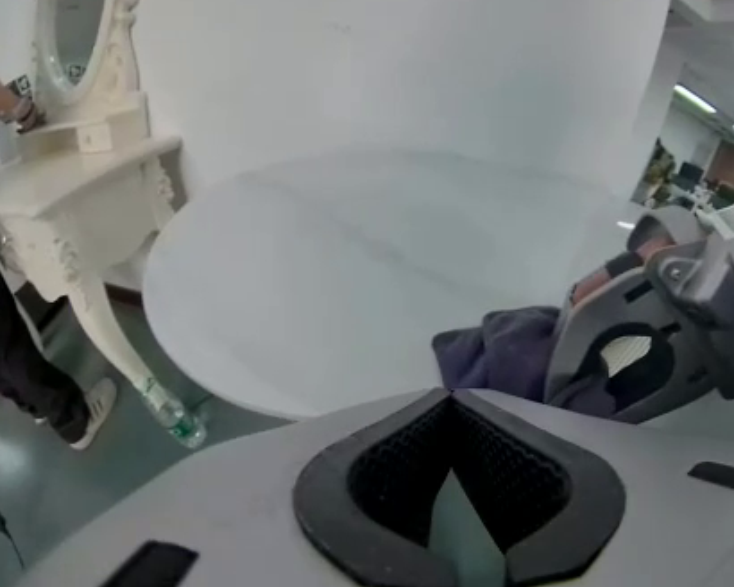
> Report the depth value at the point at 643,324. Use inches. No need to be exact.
approximately 4 inches
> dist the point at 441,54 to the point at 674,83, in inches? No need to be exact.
approximately 174 inches
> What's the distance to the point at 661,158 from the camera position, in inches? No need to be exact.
approximately 87 inches
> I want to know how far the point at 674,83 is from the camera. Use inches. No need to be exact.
approximately 55 inches
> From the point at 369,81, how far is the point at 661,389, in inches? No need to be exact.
approximately 28 inches
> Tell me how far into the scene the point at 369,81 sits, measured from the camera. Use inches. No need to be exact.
approximately 20 inches
